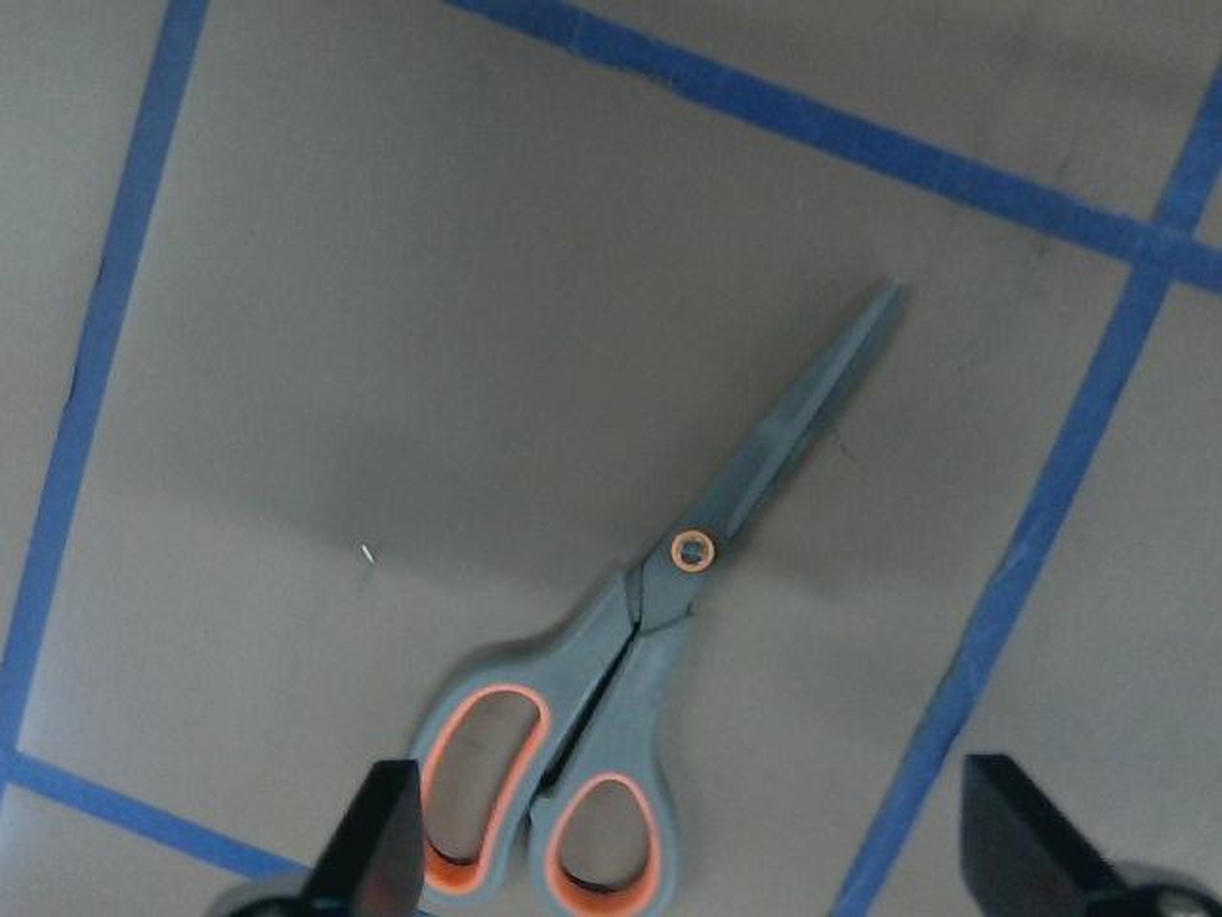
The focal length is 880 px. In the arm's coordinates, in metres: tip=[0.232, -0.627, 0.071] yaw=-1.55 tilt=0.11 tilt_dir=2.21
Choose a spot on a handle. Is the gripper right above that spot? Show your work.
Handle: at (613, 753)
Where the gripper would land: (688, 641)
Error right in the picture ≈ -0.020 m
Error up in the picture ≈ -0.032 m
Picture right, in the arm's axes = (cos(yaw), sin(yaw)) = (cos(-1.55), sin(-1.55)) = (0.021, -1.000)
Picture up, in the arm's axes = (-sin(yaw), cos(yaw)) = (1.000, 0.021)
Move = error right * picture right + error up * picture up = -0.020 * (0.021, -1.000) + (-0.032) * (1.000, 0.021) = (-0.032, 0.019) m
New position = tip + move = (0.232, -0.627) + (-0.032, 0.019) = (0.200, -0.608) m
Distance to move = sqrt((-0.032)^2 + 0.019^2) = 0.037 m
Lined up (within 0.02 m)? 0.037 >= 0.02, so no
